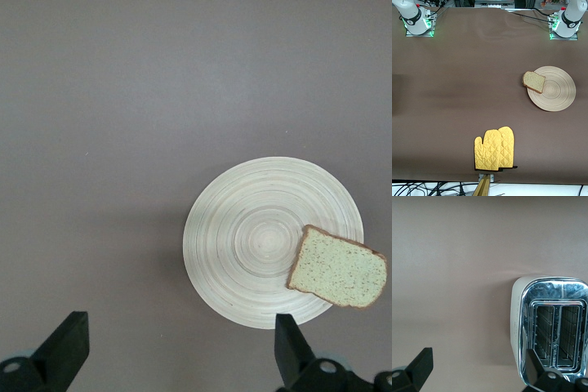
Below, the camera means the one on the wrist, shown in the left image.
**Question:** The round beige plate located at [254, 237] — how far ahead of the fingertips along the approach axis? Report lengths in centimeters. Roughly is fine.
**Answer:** 38cm along the approach axis.

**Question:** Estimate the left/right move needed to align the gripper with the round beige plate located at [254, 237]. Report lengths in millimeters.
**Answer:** Just about 97mm to the right.

